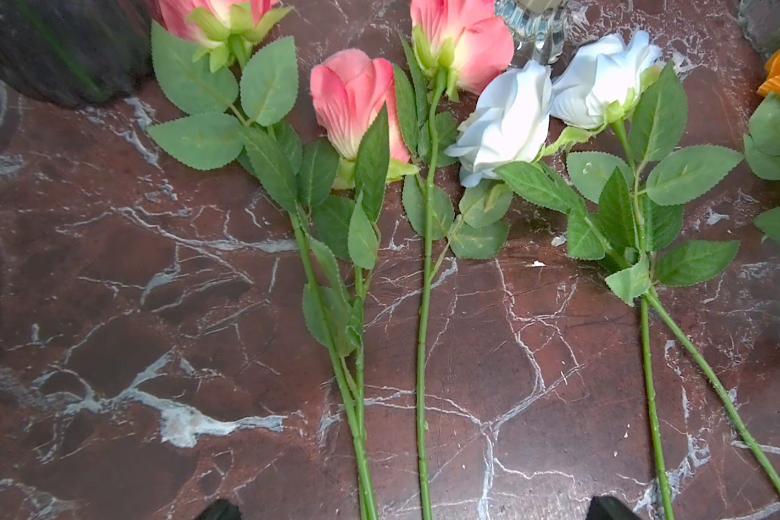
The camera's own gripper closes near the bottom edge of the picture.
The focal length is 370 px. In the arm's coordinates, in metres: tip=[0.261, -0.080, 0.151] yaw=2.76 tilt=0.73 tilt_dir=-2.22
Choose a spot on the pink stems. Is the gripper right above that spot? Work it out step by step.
Pink stems: pixel (358, 428)
Spot straight below the gripper: (364, 448)
Gap right in the picture ≈ -0.004 m
Gap up in the picture ≈ 0.010 m
Picture right, in the arm's axes = (cos(yaw), sin(yaw)) = (cos(2.76), sin(2.76)) = (-0.928, 0.372)
Picture up, in the arm's axes = (-sin(yaw), cos(yaw)) = (-0.372, -0.928)
Move = gap right × picture right + gap up × picture up = -0.004 × (-0.928, 0.372) + 0.010 × (-0.372, -0.928) = (0.000, -0.011) m
New position = tip + move = (0.261, -0.080) + (0.000, -0.011) = (0.261, -0.091) m
Distance to move = √(0.000² + (-0.011)²) = 0.011 m
Lined up (within 0.02 m)? 0.011 < 0.02, so yes
